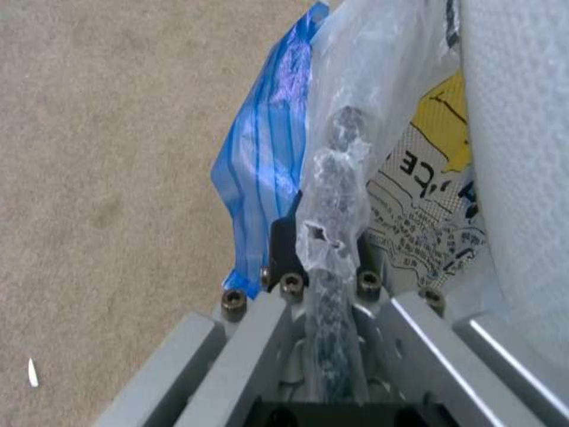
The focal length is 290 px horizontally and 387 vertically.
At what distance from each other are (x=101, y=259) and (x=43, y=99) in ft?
0.83

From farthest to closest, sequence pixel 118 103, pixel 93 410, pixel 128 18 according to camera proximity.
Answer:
pixel 128 18, pixel 118 103, pixel 93 410

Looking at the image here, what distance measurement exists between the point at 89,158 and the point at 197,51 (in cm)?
25.0

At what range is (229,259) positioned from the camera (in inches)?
17.55

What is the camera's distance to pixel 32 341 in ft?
1.20

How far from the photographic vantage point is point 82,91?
499 millimetres

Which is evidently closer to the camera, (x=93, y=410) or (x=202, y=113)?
(x=93, y=410)

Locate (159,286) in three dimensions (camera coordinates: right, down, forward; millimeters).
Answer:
(-181, 77, 415)

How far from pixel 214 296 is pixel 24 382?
239mm

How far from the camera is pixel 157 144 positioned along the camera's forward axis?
1.602 feet

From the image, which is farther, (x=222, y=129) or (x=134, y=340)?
(x=222, y=129)

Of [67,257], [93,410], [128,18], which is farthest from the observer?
[128,18]

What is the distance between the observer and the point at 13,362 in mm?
354

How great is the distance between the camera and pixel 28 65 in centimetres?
50.0

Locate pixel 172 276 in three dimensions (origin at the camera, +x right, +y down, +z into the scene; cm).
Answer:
(-16.5, 6.8, 42.3)

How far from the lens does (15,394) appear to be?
13.55 inches

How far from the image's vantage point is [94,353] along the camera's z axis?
1.222 feet

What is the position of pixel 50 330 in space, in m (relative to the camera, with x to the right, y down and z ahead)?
(-0.307, 0.113, 0.372)

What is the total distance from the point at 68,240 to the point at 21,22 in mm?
362

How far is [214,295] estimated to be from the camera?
0.42m

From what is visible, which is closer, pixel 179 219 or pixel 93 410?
pixel 93 410

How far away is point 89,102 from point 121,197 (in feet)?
0.52

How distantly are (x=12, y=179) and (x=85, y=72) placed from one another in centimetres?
18.2
